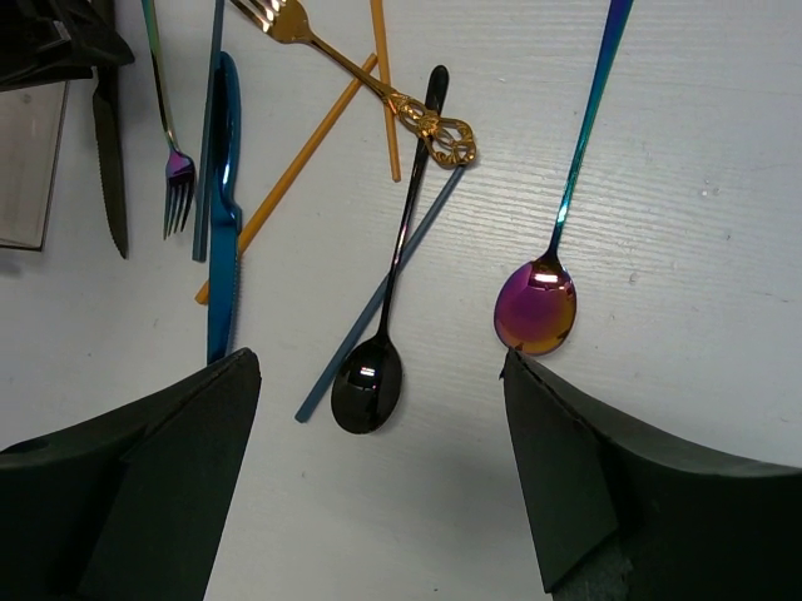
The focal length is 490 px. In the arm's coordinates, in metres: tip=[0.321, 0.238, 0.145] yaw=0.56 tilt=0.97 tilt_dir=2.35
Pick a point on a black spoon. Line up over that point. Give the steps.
Black spoon: at (367, 386)
Going straight down, the gripper lands at: (460, 349)
Error right in the image ≈ -0.047 m
Error up in the image ≈ -0.020 m
Image right, in the arm's axes = (cos(yaw), sin(yaw)) = (cos(0.56), sin(0.56)) = (0.847, 0.531)
Image up, in the arm's axes = (-sin(yaw), cos(yaw)) = (-0.531, 0.847)
Move = error right × image right + error up × image up = -0.047 × (0.847, 0.531) + (-0.020) × (-0.531, 0.847) = (-0.029, -0.042) m
Goal = tip + move = (0.321, 0.238) + (-0.029, -0.042) = (0.292, 0.196) m
Distance to move = √((-0.029)² + (-0.042)²) = 0.051 m
Lined up before the move (within 0.02 m)? 0.051 ≥ 0.02, so no
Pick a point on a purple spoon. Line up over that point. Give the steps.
Purple spoon: at (535, 307)
Going straight down, the gripper lands at: (460, 349)
Error right in the image ≈ 0.042 m
Error up in the image ≈ 0.021 m
Image right, in the arm's axes = (cos(yaw), sin(yaw)) = (cos(0.56), sin(0.56)) = (0.847, 0.531)
Image up, in the arm's axes = (-sin(yaw), cos(yaw)) = (-0.531, 0.847)
Move = error right × image right + error up × image up = 0.042 × (0.847, 0.531) + 0.021 × (-0.531, 0.847) = (0.024, 0.040) m
Goal = tip + move = (0.321, 0.238) + (0.024, 0.040) = (0.345, 0.278) m
Distance to move = √(0.024² + 0.040²) = 0.047 m
Lined up before the move (within 0.02 m)? 0.047 ≥ 0.02, so no
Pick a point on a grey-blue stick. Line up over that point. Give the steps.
Grey-blue stick: at (376, 301)
Going straight down, the gripper lands at: (460, 349)
Error right in the image ≈ -0.049 m
Error up in the image ≈ 0.027 m
Image right, in the arm's axes = (cos(yaw), sin(yaw)) = (cos(0.56), sin(0.56)) = (0.847, 0.531)
Image up, in the arm's axes = (-sin(yaw), cos(yaw)) = (-0.531, 0.847)
Move = error right × image right + error up × image up = -0.049 × (0.847, 0.531) + 0.027 × (-0.531, 0.847) = (-0.056, -0.003) m
Goal = tip + move = (0.321, 0.238) + (-0.056, -0.003) = (0.265, 0.235) m
Distance to move = √((-0.056)² + (-0.003)²) = 0.056 m
Lined up before the move (within 0.02 m)? 0.056 ≥ 0.02, so no
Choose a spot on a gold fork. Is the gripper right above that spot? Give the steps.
Gold fork: at (371, 83)
Going straight down, the gripper lands at: (460, 349)
Error right in the image ≈ -0.051 m
Error up in the image ≈ 0.154 m
Image right, in the arm's axes = (cos(yaw), sin(yaw)) = (cos(0.56), sin(0.56)) = (0.847, 0.531)
Image up, in the arm's axes = (-sin(yaw), cos(yaw)) = (-0.531, 0.847)
Move = error right × image right + error up × image up = -0.051 × (0.847, 0.531) + 0.154 × (-0.531, 0.847) = (-0.125, 0.103) m
Goal = tip + move = (0.321, 0.238) + (-0.125, 0.103) = (0.196, 0.341) m
Distance to move = √((-0.125)² + 0.103²) = 0.162 m
Lined up (within 0.02 m)? 0.162 ≥ 0.02, so no
